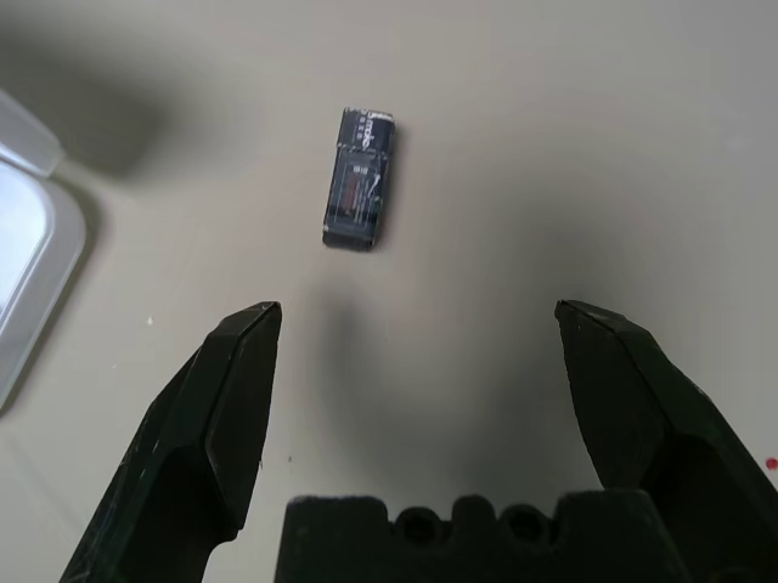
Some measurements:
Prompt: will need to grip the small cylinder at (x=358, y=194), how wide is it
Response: Close to 1.7 cm.

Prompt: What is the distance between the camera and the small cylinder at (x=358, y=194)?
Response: Its depth is about 14.8 cm.

